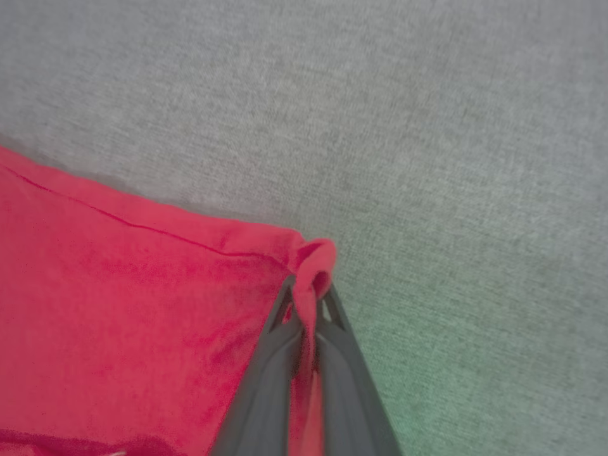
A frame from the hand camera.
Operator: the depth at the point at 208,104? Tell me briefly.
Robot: The z-distance from the camera to the point at 208,104 is 0.133 meters.
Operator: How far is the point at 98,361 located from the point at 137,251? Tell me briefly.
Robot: The straight-line distance between the point at 98,361 and the point at 137,251 is 0.045 meters.
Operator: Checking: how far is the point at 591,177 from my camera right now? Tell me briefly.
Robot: The estimated depth of the point at 591,177 from the camera is 0.123 meters.
